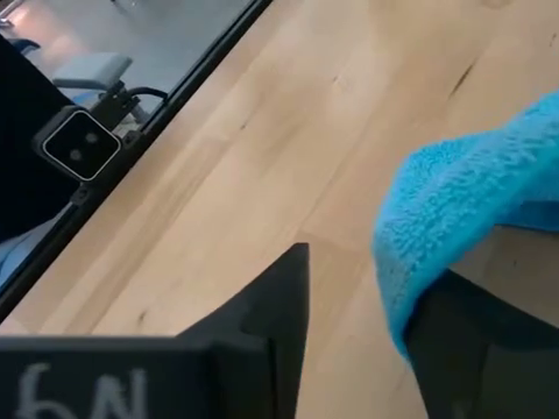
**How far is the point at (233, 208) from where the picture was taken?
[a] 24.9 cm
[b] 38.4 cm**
a

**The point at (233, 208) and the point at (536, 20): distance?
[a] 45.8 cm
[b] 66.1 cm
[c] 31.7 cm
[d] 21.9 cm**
d

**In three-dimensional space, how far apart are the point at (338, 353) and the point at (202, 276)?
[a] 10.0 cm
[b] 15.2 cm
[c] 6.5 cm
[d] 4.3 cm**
a

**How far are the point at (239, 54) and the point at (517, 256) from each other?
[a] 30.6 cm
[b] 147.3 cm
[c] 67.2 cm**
a

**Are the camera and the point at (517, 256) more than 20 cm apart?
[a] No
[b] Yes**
a

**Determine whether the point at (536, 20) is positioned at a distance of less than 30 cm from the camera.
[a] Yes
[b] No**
a

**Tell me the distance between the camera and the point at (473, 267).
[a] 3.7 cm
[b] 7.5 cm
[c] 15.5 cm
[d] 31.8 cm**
c

